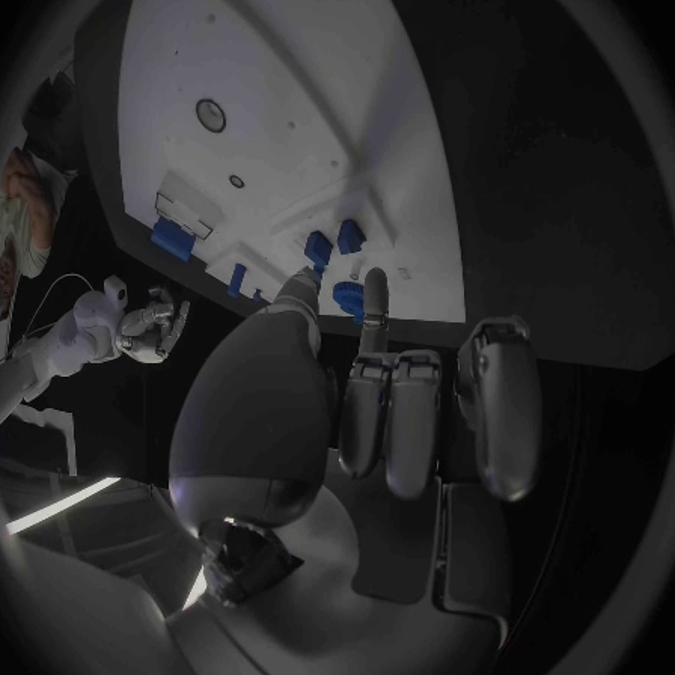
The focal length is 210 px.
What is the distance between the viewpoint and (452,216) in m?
0.120

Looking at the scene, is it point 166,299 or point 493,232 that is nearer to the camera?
point 493,232

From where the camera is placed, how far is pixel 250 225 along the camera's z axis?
0.195m

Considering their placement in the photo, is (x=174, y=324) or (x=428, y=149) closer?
(x=428, y=149)

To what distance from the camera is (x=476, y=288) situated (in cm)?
18.9

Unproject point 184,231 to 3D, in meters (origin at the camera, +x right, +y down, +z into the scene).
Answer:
(-0.204, -0.114, 0.214)

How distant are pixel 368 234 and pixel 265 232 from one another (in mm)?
115

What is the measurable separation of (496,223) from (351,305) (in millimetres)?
184

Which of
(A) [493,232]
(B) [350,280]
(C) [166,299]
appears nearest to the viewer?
(A) [493,232]

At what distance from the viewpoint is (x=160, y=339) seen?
293 millimetres

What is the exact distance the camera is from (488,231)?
0.122 metres

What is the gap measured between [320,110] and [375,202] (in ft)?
0.210

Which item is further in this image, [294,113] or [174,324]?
[174,324]

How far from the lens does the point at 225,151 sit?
0.347 ft

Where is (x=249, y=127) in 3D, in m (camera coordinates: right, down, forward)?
(-0.051, -0.099, 0.089)

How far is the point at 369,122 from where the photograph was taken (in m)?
0.085

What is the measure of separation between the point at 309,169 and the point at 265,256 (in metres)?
0.156

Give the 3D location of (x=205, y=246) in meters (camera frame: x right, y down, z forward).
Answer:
(-0.198, -0.110, 0.258)

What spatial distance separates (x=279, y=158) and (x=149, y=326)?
35.1 centimetres

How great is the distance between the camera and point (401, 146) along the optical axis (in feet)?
0.303

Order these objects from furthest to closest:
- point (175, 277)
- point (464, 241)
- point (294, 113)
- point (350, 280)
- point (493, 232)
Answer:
point (175, 277) > point (350, 280) > point (464, 241) > point (493, 232) > point (294, 113)

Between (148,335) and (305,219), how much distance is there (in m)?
0.347

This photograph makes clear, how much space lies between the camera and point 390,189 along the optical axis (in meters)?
0.120
